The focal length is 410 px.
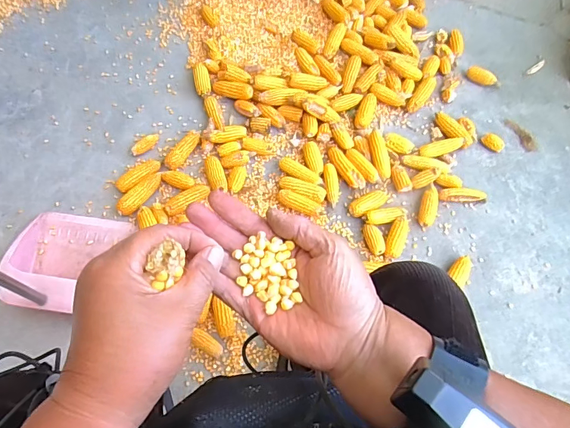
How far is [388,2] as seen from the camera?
4.667ft

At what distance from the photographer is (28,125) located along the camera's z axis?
1.148m

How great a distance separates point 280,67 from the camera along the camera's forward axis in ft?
4.135

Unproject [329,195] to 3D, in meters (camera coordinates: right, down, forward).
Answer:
(0.120, -0.051, 1.116)

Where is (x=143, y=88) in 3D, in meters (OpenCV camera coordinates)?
(-0.442, -0.389, 1.238)

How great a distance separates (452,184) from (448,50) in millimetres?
498

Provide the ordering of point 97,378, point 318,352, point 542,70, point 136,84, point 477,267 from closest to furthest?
1. point 97,378
2. point 318,352
3. point 477,267
4. point 136,84
5. point 542,70

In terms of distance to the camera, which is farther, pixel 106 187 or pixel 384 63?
pixel 384 63

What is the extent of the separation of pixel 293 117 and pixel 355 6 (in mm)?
478

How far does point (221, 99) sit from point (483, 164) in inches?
31.46

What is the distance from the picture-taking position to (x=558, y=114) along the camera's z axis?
1.310 metres

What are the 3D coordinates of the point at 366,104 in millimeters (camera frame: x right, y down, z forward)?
(238, -323, 1219)

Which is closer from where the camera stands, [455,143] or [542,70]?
[455,143]

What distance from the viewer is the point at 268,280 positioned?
1.013ft

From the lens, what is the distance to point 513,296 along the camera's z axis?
105.7 cm

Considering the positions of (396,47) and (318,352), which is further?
(396,47)

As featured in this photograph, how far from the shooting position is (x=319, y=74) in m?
1.258

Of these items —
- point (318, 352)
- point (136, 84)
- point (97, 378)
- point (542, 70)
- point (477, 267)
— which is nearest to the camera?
point (97, 378)

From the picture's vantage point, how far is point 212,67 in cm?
123.8

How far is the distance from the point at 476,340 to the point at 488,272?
2.174 ft

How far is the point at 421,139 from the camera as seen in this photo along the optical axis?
1.231 m

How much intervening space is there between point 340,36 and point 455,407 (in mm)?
1282

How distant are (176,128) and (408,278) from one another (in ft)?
2.922
